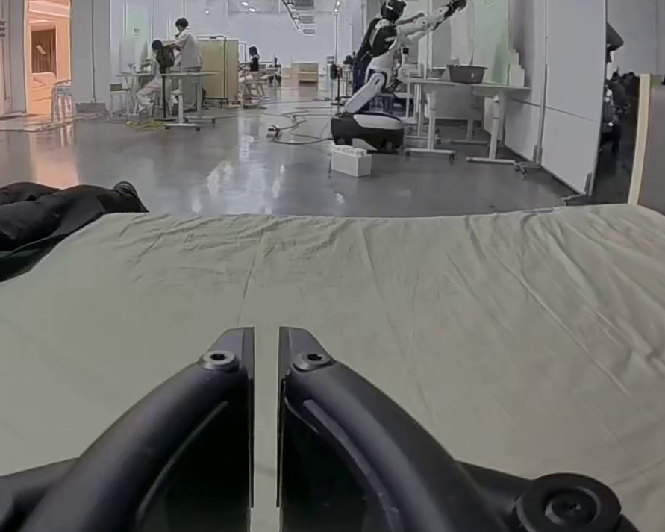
please estimate depth for the point at 198,335
about 0.56 m
is the camera less than 1.7 m away from the point at 345,192
(yes/no)
no
Which is closer to where the photo was taken from, the point at 279,61 or the point at 437,122?
the point at 437,122
Check whether the point at 396,203 lies at a greater depth than the point at 150,13. (yes/no)
no
How much distance separates the camera from the point at 542,22?
about 2.93 m
Determine the distance from the point at 279,61 to the point at 542,22.
about 4.89 m
